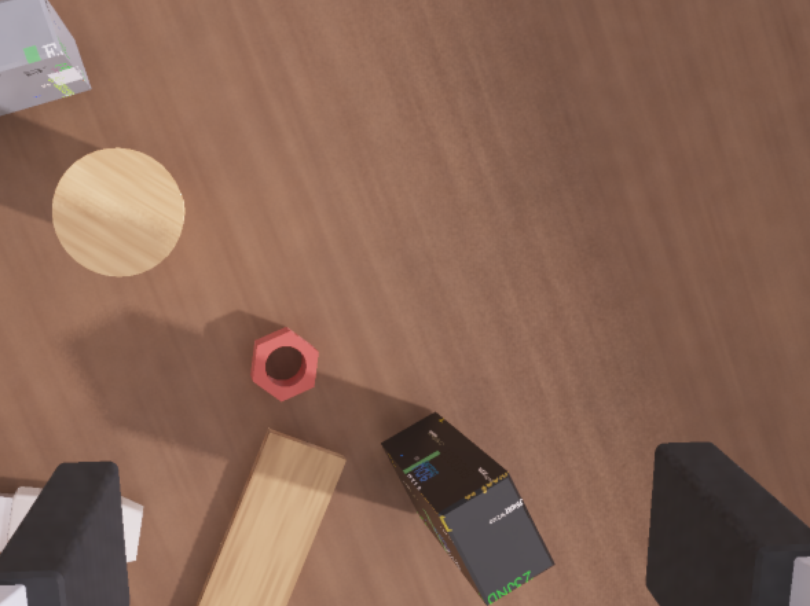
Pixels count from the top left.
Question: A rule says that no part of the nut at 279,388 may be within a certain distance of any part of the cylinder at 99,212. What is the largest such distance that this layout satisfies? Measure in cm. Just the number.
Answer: 3.4

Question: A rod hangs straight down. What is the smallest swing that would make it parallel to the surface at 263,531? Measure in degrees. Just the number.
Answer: 90

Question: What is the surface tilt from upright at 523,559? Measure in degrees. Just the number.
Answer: 90

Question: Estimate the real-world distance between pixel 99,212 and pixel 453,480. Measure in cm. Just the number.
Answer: 9.9

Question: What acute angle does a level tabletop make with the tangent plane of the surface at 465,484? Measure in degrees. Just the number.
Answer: 90

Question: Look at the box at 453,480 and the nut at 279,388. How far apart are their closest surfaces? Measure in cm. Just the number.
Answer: 2.7

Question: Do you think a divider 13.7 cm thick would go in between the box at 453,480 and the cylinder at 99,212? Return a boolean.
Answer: false

